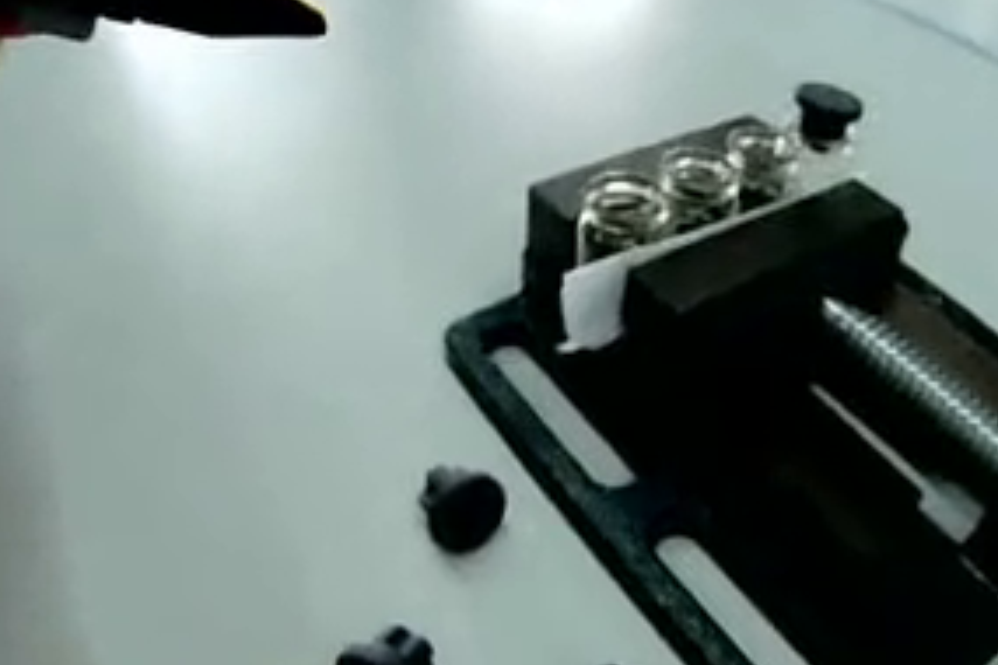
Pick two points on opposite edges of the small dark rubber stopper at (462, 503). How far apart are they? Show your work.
Real size ≈ 1.9 cm
Edge pixels: (454, 552), (468, 469)
Apparent size = √((468 − 454)² + (552 − 469)²) = 84 px
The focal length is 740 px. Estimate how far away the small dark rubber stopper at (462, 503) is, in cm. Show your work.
Distance from the camera = focal length × real size / apparent size = 740 × 1.9 / 84 = 16.7 cm
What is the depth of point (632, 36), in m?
0.367
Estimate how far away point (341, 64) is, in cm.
34.8
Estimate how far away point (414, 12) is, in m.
0.400
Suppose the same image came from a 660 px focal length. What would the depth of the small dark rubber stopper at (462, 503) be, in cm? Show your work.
Distance from the camera = focal length × real size / apparent size = 660 × 1.9 / 84 = 14.9 cm
